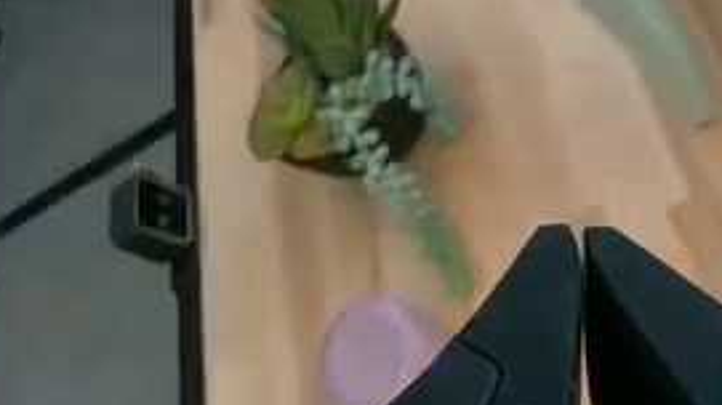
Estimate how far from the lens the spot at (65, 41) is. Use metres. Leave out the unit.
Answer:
2.658
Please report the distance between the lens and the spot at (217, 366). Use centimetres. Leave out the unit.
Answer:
56.6
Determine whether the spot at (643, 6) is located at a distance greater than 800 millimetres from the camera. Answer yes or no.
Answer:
No.
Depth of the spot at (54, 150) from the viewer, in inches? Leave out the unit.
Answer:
96.9
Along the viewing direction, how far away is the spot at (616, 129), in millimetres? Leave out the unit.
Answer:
450
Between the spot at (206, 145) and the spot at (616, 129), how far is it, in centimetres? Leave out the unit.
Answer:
32.3
